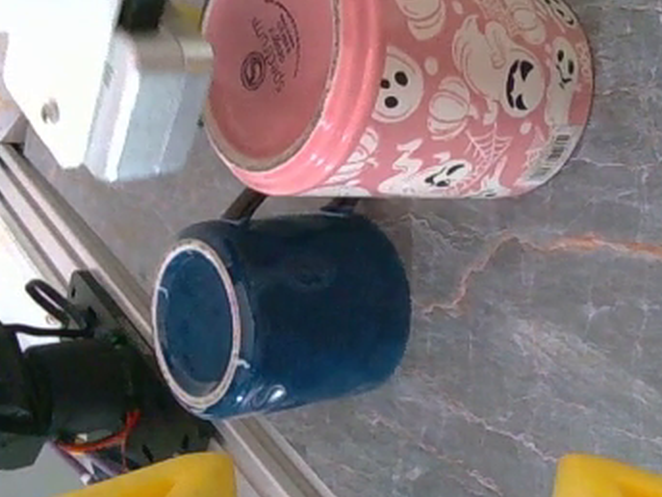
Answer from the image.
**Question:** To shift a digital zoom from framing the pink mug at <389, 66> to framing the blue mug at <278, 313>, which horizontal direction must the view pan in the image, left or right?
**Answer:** left

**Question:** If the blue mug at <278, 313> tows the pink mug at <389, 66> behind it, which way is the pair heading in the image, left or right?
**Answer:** left

